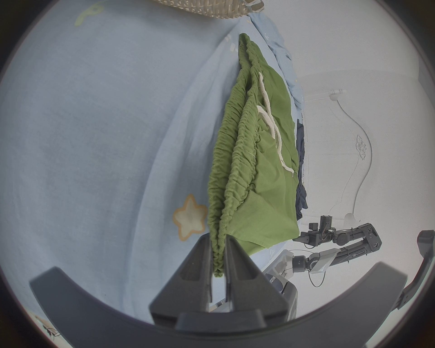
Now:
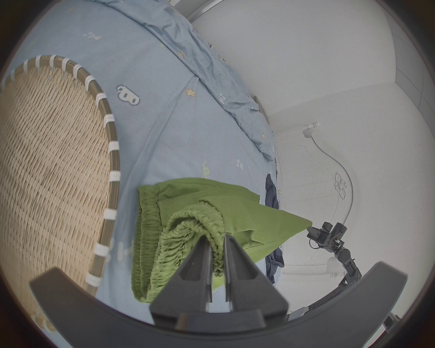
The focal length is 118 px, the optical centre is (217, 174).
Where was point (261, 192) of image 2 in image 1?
[294, 124]
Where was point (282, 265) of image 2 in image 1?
[306, 206]
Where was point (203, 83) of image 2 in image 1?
[252, 21]
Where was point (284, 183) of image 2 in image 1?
[308, 137]
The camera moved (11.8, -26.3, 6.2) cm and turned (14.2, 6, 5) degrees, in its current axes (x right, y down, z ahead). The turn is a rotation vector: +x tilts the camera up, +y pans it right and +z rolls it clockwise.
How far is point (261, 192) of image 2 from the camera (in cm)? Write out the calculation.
In image 1: (294, 124)
Lens distortion: too large to triangulate
Estimated depth ~ 59.5 cm
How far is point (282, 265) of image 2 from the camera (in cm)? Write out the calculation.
In image 1: (306, 206)
Lens distortion: too large to triangulate
Estimated depth ~ 57.3 cm
